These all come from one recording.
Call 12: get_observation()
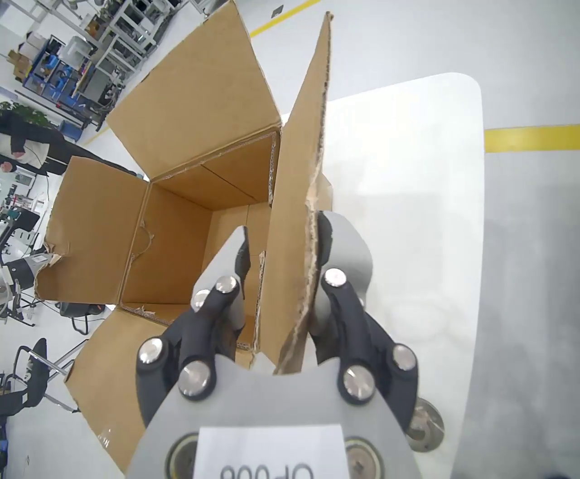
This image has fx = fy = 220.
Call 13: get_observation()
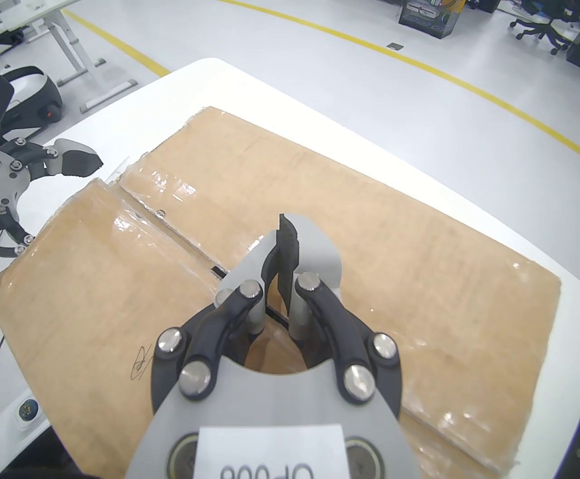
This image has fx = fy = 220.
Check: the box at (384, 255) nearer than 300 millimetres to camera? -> yes
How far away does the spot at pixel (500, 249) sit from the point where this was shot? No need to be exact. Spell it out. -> one hundred twenty-seven millimetres
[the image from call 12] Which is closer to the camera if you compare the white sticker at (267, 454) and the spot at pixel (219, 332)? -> the white sticker at (267, 454)
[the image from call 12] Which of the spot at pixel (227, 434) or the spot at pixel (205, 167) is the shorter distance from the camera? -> the spot at pixel (227, 434)
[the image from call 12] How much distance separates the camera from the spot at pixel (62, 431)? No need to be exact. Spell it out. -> one thousand eight hundred fifty-seven millimetres
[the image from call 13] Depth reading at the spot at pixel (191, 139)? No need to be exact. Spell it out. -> one hundred ninety-three millimetres
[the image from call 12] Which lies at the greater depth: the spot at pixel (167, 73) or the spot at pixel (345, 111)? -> the spot at pixel (345, 111)
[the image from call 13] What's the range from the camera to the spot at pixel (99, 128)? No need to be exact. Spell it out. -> four hundred seventy-five millimetres
